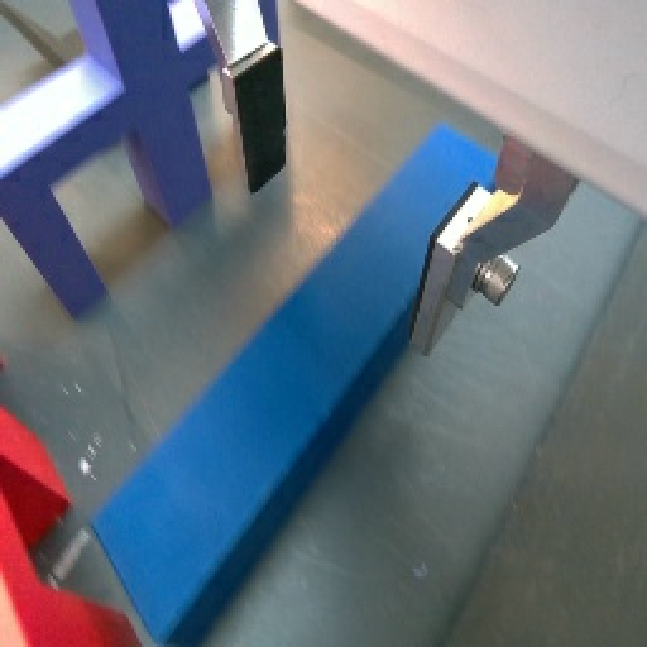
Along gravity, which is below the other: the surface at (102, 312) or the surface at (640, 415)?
the surface at (102, 312)
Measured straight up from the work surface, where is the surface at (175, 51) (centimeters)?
6.7 cm
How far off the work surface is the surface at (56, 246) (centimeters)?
3.3 cm
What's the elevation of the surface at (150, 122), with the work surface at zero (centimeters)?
5.0 cm
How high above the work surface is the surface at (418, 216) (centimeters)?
3.6 cm
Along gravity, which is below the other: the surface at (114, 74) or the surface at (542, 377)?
the surface at (542, 377)
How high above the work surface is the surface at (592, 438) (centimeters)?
2.2 cm
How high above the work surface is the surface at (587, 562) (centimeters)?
3.1 cm
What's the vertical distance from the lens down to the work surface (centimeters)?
16.0 cm
